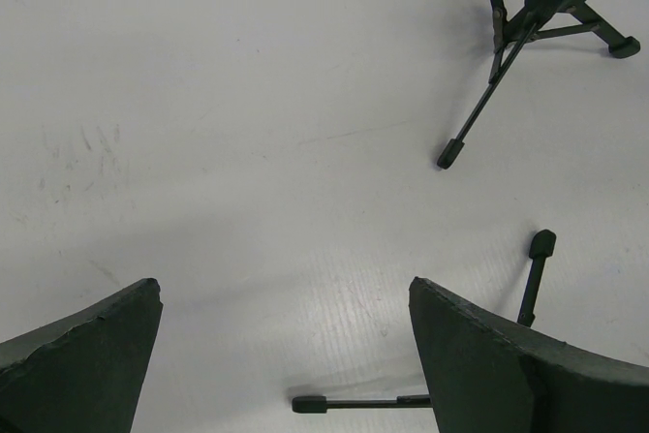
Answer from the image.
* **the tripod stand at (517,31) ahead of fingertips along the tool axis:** 21cm
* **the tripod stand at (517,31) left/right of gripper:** right
